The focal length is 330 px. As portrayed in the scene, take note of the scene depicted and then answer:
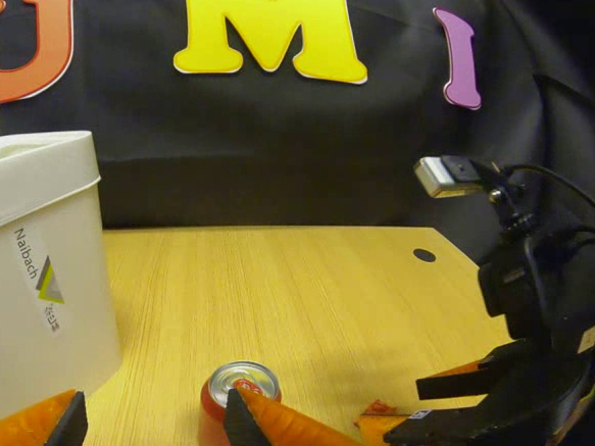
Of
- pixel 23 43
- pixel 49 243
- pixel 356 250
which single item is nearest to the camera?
pixel 49 243

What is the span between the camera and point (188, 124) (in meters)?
0.49

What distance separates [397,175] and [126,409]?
65.2 centimetres

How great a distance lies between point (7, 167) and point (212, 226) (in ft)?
1.68

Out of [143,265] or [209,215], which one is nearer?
[143,265]

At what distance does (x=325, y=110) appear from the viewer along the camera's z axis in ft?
1.82

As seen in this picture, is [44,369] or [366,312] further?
[366,312]

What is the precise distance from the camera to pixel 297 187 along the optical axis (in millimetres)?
623

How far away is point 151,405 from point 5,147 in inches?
13.63

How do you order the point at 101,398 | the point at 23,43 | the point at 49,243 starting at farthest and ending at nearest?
the point at 23,43 > the point at 101,398 > the point at 49,243

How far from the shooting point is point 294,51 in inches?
19.47

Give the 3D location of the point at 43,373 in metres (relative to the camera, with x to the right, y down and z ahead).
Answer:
(-0.197, 0.141, 0.178)

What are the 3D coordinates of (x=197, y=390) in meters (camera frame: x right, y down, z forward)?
(-0.092, 0.200, 0.291)

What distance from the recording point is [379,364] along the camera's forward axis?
0.37m

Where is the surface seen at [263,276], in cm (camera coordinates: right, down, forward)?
(-5.2, 9.5, 51.3)

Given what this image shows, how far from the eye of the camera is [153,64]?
1.415 ft

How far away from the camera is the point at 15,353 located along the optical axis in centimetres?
15.0

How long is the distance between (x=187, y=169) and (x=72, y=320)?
0.38 meters

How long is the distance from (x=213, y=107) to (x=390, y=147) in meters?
0.34

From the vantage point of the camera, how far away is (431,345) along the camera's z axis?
1.367ft

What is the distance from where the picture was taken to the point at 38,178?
151 mm

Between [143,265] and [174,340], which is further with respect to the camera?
[143,265]

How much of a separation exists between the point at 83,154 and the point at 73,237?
71 mm
